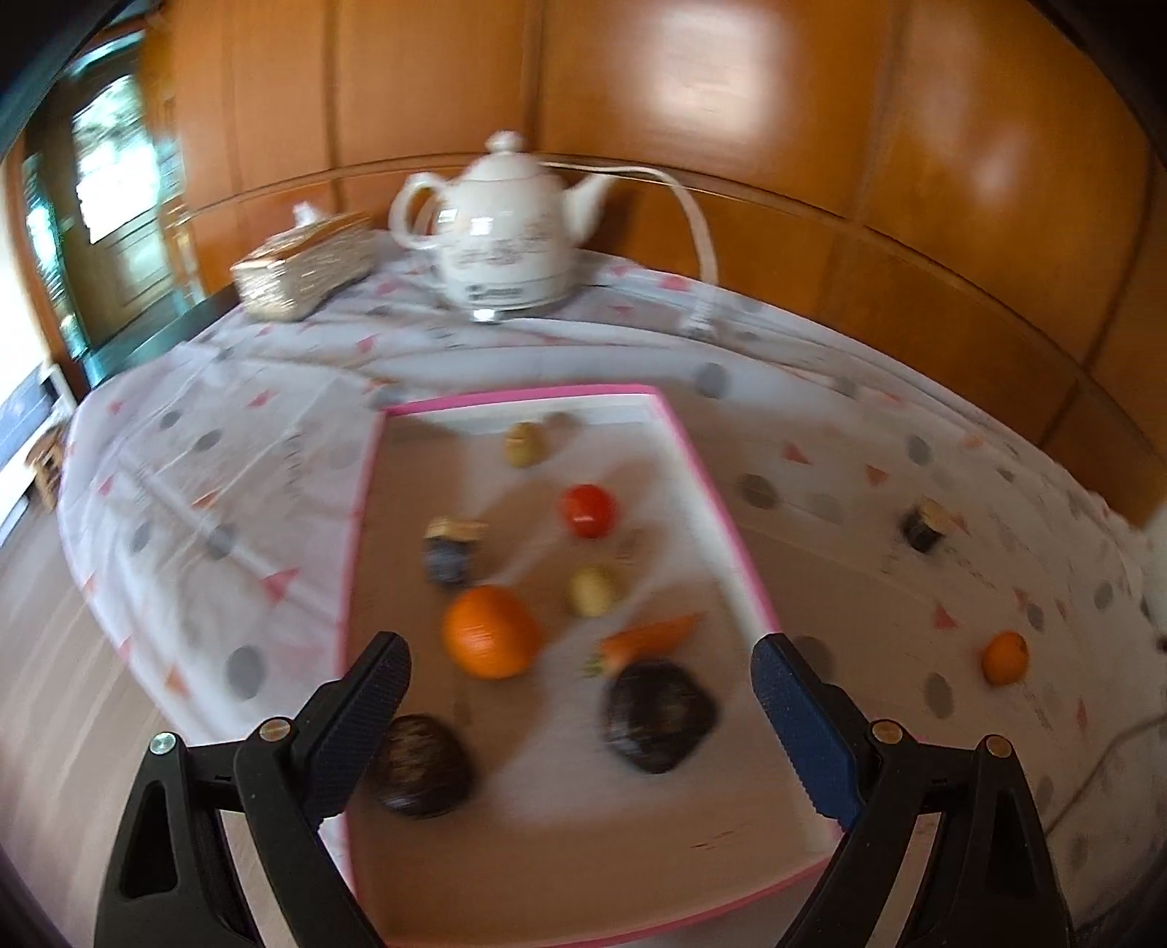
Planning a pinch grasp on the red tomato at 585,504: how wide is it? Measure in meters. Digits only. 0.03
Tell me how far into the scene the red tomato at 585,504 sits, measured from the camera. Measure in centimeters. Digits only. 24
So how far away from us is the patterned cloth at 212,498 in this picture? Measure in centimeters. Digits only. 25
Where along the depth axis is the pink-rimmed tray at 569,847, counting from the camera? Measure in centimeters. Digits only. 14
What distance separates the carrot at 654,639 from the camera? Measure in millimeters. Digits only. 194
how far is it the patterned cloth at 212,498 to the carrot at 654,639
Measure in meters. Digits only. 0.32
